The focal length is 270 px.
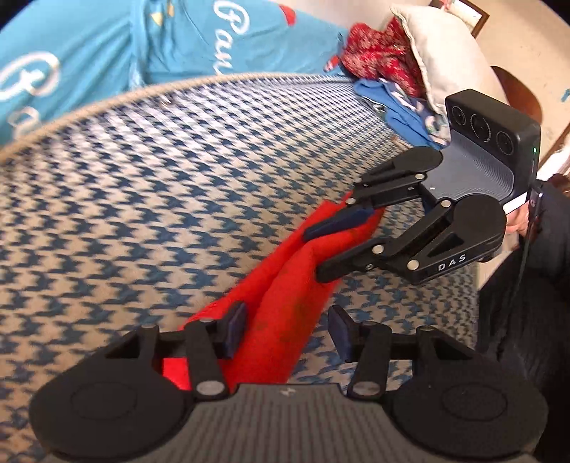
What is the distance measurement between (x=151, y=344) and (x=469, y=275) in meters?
0.398

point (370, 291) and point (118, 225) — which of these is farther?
point (370, 291)

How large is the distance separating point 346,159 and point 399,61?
422mm

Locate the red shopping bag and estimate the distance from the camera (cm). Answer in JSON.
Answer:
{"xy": [285, 285], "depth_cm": 16.2}

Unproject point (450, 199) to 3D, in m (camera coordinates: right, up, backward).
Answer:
(0.116, 0.034, -0.160)

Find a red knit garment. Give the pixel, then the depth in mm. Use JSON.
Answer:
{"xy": [378, 53], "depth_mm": 544}

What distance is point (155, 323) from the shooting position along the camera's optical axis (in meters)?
0.146

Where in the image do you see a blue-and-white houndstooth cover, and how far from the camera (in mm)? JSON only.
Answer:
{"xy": [160, 160], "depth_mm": 220}

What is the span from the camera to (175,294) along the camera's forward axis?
0.531 feet

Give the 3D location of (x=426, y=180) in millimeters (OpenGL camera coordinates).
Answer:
(109, 52, -183)

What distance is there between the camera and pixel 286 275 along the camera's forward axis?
16.8cm

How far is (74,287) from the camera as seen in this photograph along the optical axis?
0.131 metres

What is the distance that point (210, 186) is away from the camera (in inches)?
8.92

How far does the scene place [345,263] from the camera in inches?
7.00

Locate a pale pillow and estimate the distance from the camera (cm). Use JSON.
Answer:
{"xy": [438, 61], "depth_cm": 38.2}

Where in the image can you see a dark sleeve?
(545, 232)

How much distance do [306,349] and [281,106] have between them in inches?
14.40

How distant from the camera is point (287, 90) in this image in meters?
0.447

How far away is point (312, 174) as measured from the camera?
0.996ft

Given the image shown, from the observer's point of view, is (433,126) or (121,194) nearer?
(121,194)

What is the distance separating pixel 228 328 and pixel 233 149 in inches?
8.59

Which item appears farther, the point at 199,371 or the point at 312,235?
the point at 312,235
